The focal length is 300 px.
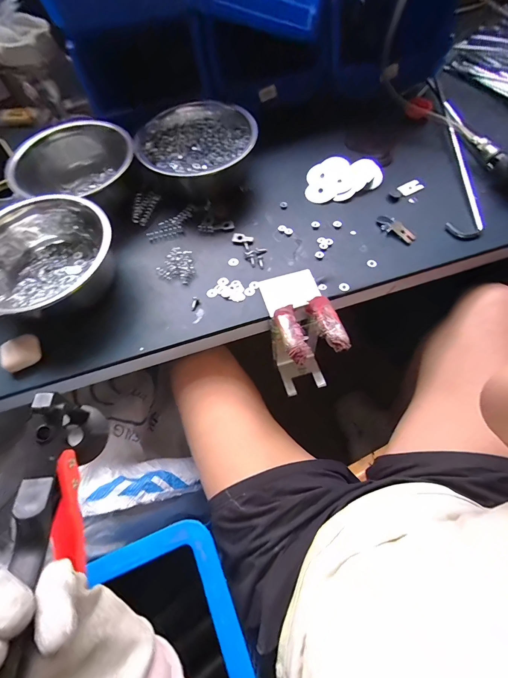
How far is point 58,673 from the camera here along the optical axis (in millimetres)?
150

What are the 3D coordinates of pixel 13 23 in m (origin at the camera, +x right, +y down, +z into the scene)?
(-0.361, -0.474, 0.453)

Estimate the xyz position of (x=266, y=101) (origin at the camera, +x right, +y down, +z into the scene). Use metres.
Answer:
(0.023, -0.427, 0.542)

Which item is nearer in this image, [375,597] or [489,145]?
[375,597]

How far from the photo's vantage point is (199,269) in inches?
17.40

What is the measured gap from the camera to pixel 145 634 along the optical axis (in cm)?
18.0

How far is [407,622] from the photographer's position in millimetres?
265

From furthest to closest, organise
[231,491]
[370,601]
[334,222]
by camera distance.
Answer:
[334,222]
[231,491]
[370,601]

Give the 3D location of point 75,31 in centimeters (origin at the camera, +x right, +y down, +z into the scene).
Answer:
(-26.0, -44.6, 43.8)

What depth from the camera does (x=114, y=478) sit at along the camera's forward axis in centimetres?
43.3

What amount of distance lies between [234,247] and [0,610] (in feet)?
1.39

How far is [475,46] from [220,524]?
926 mm

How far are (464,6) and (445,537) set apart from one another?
1004 millimetres

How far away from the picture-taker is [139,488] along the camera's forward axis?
0.42 metres

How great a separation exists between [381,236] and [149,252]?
0.35 metres

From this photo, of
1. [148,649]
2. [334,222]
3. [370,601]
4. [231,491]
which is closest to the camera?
[148,649]

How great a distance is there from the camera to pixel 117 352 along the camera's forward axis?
410 mm

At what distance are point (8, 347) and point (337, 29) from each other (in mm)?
658

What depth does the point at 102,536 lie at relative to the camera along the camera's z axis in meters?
0.48

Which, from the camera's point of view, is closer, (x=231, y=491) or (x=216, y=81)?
(x=231, y=491)

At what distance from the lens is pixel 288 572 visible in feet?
1.18

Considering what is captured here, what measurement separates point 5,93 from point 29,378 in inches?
26.43

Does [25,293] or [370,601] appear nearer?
[370,601]
